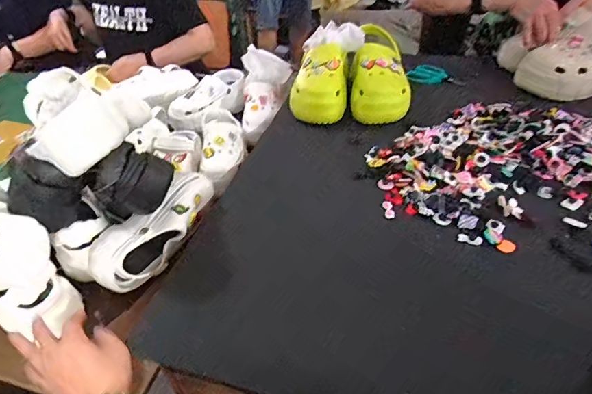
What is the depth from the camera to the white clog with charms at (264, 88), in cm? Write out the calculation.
Edges: (252, 45), (252, 145)
Real size across the view ≈ 24.9 cm
Size in pixels = 145 - 45 = 100 px
Focal length ≈ 410 px
Depth = focal length × real size / size in pixels = 410 × 24.9 / 100 = 102.1 cm
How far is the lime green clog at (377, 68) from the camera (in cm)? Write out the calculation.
Edges: (377, 25), (377, 125)
Real size across the view ≈ 21.9 cm
Size in pixels = 125 - 25 = 100 px
Depth = focal length × real size / size in pixels = 410 × 21.9 / 100 = 89.8 cm
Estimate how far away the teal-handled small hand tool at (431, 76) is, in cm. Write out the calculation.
Edges: (409, 79), (462, 81)
Real size across the view ≈ 12.8 cm
Size in pixels = √((462 - 409)² + (81 - 79)²) = 53 px
Depth = focal length × real size / size in pixels = 410 × 12.8 / 53 = 99.0 cm
